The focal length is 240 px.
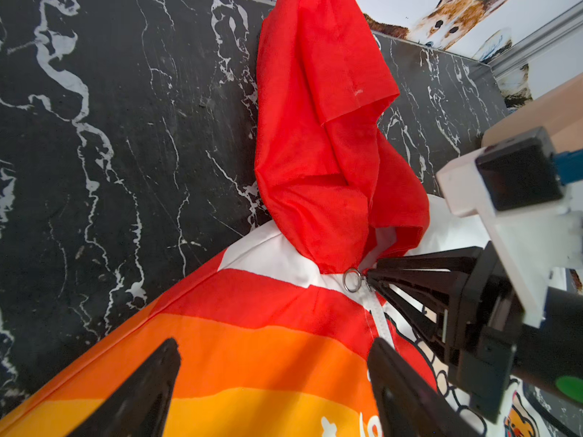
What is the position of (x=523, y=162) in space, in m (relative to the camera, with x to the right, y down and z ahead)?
(0.094, -0.021, 0.105)

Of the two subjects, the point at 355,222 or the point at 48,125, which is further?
the point at 355,222

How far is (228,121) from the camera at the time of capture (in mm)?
205

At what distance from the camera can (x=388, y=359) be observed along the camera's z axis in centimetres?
8.8

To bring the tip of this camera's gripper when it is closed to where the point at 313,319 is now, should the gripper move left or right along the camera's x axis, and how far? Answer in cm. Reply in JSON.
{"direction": "right", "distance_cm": 2.2}

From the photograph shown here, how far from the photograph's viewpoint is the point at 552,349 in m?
0.137

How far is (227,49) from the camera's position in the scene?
0.220 m

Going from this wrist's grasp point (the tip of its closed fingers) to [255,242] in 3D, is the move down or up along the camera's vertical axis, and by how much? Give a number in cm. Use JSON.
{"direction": "up", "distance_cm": 3.2}

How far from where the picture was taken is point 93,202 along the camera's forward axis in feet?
0.484

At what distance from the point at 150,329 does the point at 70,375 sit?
1.55 inches

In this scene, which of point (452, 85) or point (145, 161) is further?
point (452, 85)

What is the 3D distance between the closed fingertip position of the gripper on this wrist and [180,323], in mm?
84

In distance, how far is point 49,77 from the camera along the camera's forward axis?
0.486ft

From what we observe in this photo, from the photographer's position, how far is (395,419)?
0.279ft

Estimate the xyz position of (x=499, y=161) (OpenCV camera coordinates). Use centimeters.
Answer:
(8.7, -2.3, 10.8)

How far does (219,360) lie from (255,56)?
0.246m

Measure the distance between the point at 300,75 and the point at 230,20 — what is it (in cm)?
8.9

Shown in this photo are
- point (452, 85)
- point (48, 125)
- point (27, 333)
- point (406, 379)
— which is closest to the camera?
point (406, 379)

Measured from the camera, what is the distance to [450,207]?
12.4cm

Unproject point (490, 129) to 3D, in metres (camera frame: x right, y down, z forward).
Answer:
(0.330, -0.139, 0.424)

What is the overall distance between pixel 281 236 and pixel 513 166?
137mm

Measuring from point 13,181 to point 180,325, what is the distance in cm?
12.3

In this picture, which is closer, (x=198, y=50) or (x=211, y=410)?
(x=211, y=410)

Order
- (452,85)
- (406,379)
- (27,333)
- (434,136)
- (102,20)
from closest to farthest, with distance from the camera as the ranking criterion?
(406,379) → (27,333) → (102,20) → (434,136) → (452,85)

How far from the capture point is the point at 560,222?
0.404 feet

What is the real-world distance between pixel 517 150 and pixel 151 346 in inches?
7.93

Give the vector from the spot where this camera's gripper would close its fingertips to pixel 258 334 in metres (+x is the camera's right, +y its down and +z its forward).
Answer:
(-0.018, 0.027, 0.075)
